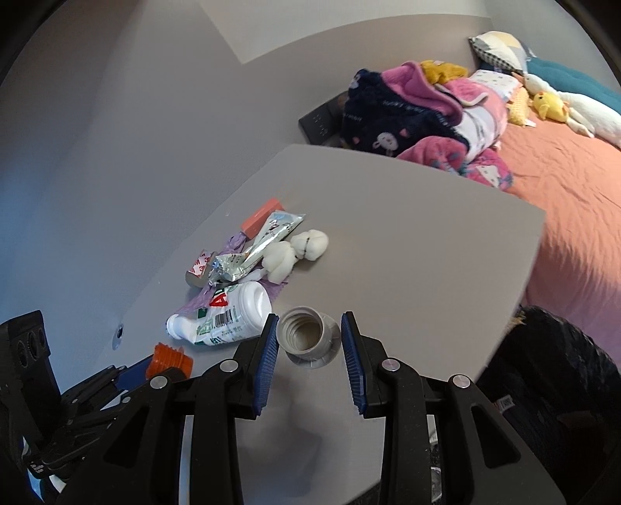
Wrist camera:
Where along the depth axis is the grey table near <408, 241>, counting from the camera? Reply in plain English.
The distance from the camera to the grey table near <408, 241> is 0.220m.

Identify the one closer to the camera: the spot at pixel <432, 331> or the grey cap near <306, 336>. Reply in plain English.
Comparing the spot at pixel <432, 331> and the grey cap near <306, 336>, the smaller distance from the camera belongs to the grey cap near <306, 336>.

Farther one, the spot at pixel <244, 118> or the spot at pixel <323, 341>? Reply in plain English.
Comparing how far the spot at pixel <244, 118> and the spot at pixel <323, 341> are from the camera, the farther is the spot at pixel <244, 118>.

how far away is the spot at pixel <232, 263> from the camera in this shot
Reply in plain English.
The photo places the spot at pixel <232, 263> at a depth of 0.249m.

